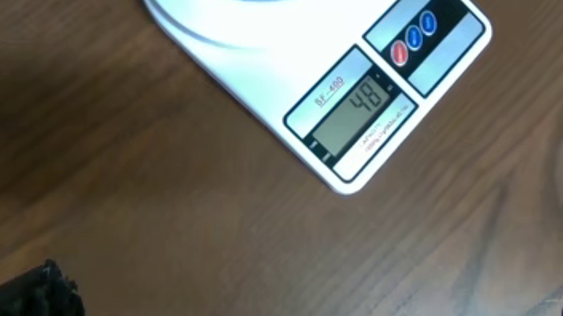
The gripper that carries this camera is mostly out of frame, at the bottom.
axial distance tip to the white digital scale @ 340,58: 231 mm
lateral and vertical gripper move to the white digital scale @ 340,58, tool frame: 11 mm to the right / 34 mm down
